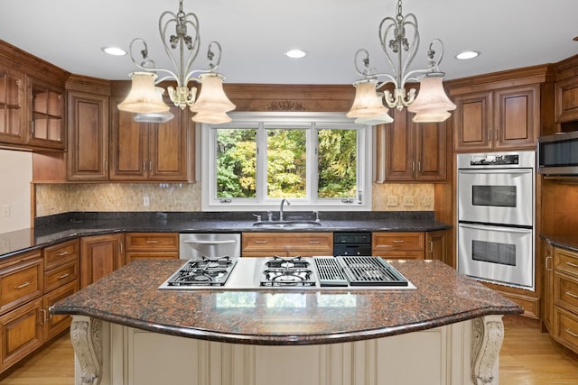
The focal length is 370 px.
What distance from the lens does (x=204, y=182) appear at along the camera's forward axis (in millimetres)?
4195

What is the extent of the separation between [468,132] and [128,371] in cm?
350

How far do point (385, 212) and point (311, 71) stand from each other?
1.81m

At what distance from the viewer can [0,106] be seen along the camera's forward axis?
2861 millimetres

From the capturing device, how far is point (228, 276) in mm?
1883

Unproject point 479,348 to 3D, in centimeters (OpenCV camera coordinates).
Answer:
(82, 67, 161)

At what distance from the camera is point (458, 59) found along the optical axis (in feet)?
10.4

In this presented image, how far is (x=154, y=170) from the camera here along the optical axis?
3.90m

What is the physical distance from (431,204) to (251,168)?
210cm

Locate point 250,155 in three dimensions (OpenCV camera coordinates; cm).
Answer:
(-44, -42, 429)

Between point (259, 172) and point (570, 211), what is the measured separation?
3.02 m

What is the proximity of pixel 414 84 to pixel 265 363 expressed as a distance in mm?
3276

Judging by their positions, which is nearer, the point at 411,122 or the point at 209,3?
the point at 209,3

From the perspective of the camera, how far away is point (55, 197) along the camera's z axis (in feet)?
12.7

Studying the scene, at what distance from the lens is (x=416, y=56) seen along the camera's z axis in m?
3.11

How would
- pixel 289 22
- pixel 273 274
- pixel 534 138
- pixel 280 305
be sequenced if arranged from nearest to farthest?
pixel 280 305, pixel 273 274, pixel 289 22, pixel 534 138

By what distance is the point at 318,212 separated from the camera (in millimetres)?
4195

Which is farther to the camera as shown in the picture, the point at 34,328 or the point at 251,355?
the point at 34,328

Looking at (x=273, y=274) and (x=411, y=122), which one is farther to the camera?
(x=411, y=122)

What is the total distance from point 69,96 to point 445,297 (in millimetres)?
3744

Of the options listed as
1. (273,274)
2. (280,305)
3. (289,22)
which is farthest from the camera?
(289,22)

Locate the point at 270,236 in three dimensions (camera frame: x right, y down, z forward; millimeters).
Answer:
(-179, 427, 3613)

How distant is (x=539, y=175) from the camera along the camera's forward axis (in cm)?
334
